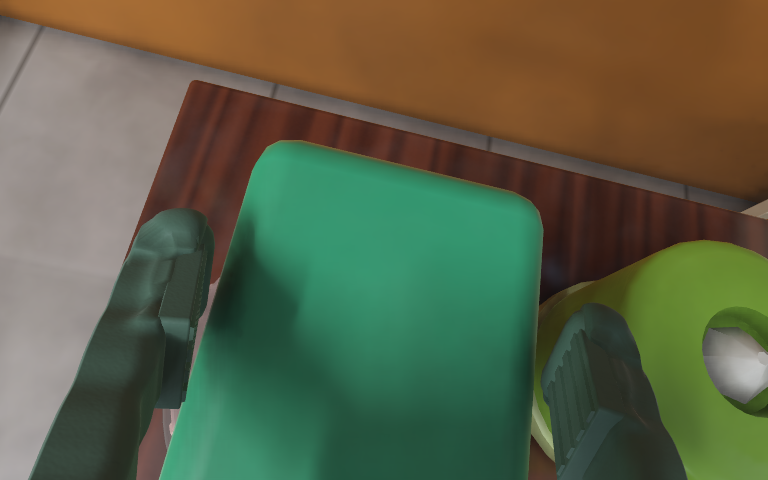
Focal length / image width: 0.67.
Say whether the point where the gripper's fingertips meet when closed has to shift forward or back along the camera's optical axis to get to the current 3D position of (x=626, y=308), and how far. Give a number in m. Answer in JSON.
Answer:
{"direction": "forward", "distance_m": 0.097}

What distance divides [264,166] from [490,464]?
9.7cm

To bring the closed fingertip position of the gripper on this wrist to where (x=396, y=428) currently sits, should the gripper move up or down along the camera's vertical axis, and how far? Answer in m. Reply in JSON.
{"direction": "down", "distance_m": 0.028}

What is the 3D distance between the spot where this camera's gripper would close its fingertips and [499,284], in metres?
0.031

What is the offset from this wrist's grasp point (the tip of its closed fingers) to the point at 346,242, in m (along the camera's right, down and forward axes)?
(-0.011, -0.017, 0.003)

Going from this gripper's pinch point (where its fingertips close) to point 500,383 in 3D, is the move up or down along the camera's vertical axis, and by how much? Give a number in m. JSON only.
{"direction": "down", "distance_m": 0.019}

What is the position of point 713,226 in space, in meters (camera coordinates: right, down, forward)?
(0.247, -0.010, 0.391)

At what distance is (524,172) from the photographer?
1.238ft

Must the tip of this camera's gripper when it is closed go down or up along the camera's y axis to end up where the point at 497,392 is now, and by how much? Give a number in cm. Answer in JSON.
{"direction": "down", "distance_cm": 2.1}

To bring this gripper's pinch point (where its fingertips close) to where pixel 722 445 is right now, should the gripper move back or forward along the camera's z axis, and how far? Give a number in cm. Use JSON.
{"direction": "forward", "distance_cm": 7.8}

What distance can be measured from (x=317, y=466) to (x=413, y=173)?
0.081 meters

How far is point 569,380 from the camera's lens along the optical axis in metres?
0.120

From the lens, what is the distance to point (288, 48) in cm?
83.5

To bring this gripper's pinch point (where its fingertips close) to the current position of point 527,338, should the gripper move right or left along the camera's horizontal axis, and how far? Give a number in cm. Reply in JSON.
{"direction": "right", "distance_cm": 3.7}

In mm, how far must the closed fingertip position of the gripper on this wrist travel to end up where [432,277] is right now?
14

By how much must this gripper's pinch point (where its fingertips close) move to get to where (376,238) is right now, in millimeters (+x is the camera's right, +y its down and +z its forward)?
(-3, -18, 5)

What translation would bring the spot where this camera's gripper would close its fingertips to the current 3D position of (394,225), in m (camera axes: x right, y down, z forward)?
(0.002, -0.021, 0.007)

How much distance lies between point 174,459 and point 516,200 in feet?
0.366

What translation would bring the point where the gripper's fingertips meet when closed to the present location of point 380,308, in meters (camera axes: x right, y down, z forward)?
(-0.002, 0.000, -0.001)

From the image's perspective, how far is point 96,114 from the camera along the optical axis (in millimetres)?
846
